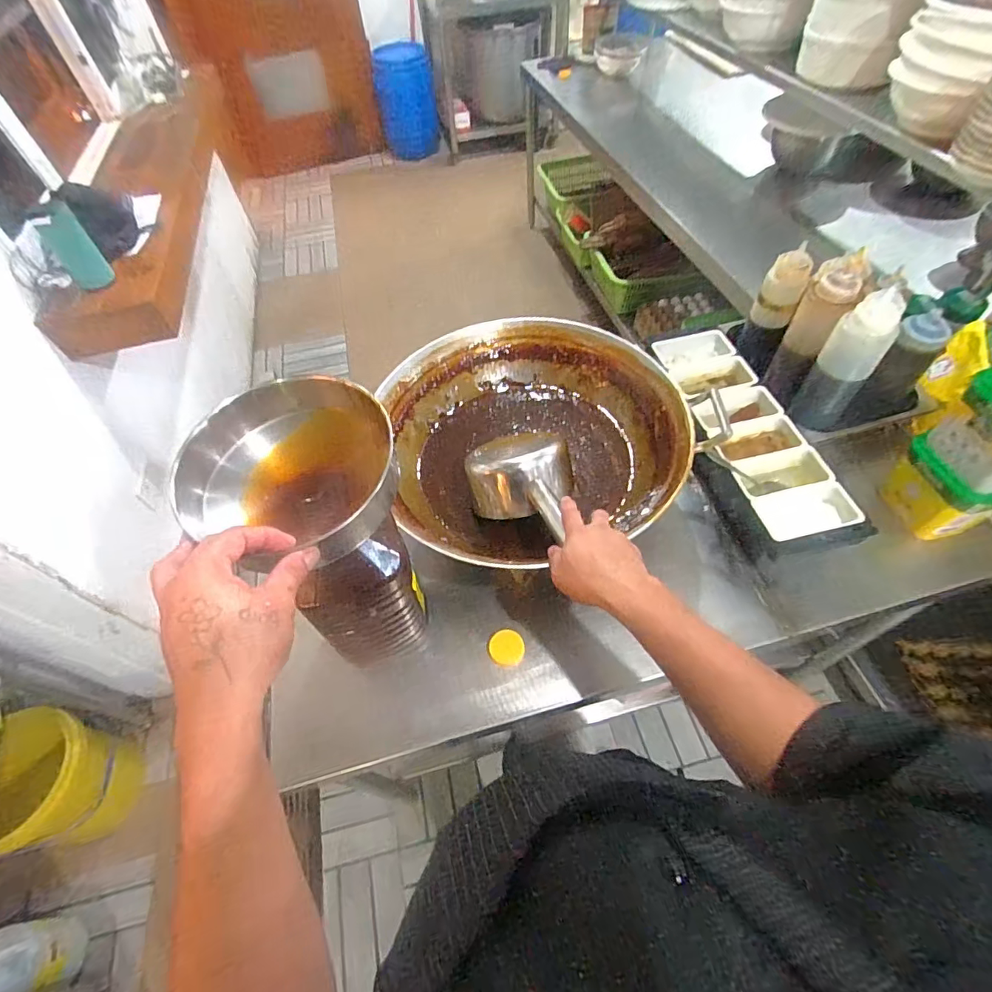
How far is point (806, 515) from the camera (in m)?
0.73
